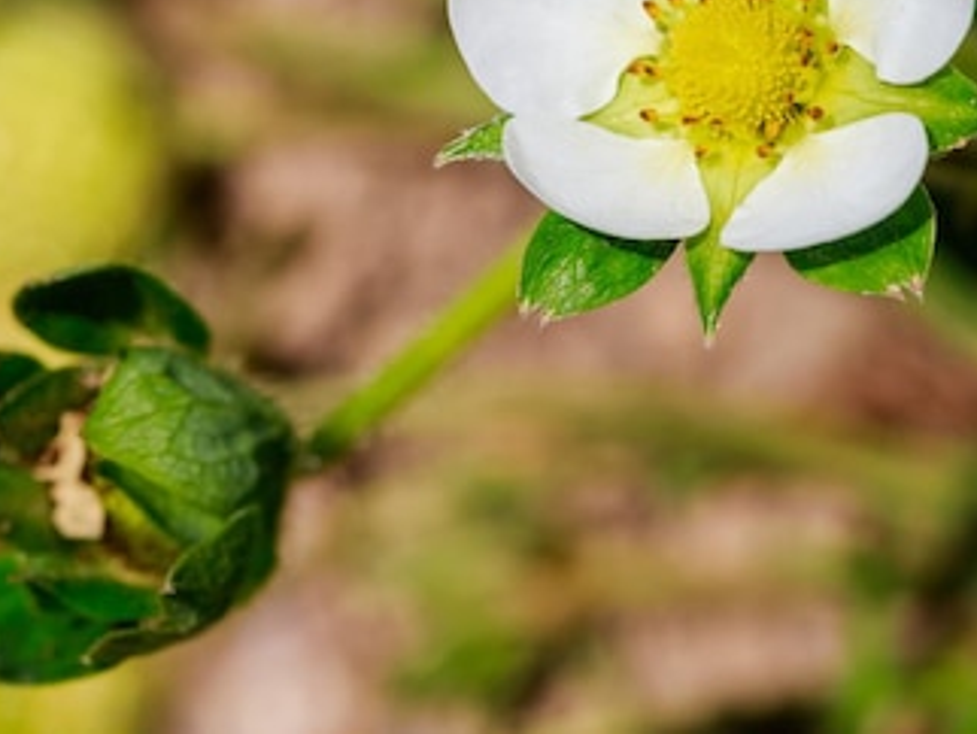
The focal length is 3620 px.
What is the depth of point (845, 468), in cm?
25.4
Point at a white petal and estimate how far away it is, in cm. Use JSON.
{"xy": [547, 7], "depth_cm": 16.2}
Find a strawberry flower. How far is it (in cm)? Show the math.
Location: (711, 34)
Endpoints: (450, 4), (948, 59)
Span in the image = √((948 − 450)² + (59 − 4)²) = 501 px
Physical span ≈ 2.2 cm
Depth = focal length × physical span ÷ span in the image = 3620 × 2.2 ÷ 501 = 15.9 cm
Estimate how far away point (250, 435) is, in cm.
16.7
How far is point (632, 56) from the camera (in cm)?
16.5
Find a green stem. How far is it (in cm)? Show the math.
Location: (417, 359)
Endpoints: (304, 468), (526, 244)
Span in the image = √((526 − 304)² + (468 − 244)²) = 315 px
Physical span ≈ 1.5 cm
Depth = focal length × physical span ÷ span in the image = 3620 × 1.5 ÷ 315 = 17.2 cm
